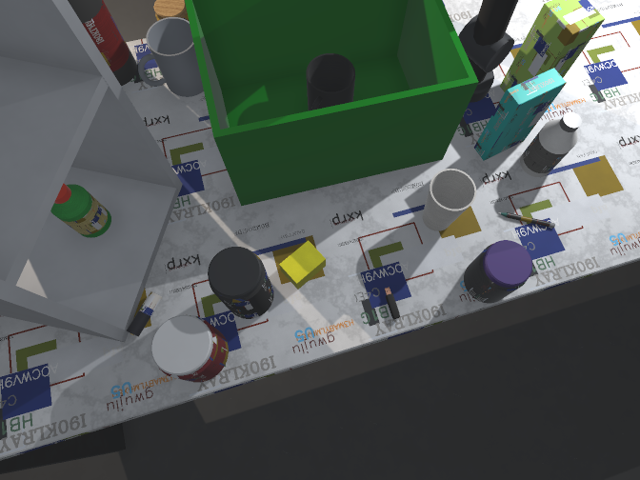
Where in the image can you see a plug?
[391,304]

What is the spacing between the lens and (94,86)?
0.55m

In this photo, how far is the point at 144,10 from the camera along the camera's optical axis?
181.7cm

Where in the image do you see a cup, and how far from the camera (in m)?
(450, 195), 0.791 m

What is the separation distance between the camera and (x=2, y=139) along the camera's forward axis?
530mm

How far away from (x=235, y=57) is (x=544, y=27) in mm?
529

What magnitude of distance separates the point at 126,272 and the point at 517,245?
619 millimetres

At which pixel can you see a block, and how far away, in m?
(303, 265), 0.757 m

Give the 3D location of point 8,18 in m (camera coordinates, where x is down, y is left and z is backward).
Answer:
(-0.227, 0.320, -0.500)

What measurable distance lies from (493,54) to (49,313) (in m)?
0.76

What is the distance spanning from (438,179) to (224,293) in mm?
379

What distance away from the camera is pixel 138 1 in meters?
1.83

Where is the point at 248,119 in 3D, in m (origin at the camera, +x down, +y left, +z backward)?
(-0.228, 0.135, -0.895)

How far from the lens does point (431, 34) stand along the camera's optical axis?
754 millimetres

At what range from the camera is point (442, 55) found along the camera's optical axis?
0.73 m

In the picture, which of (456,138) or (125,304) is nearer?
(125,304)

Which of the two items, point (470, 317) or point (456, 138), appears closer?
point (456, 138)

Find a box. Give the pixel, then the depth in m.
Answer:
(554, 40), 0.745 m

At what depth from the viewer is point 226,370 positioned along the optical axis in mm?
740

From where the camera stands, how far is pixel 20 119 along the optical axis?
539 mm
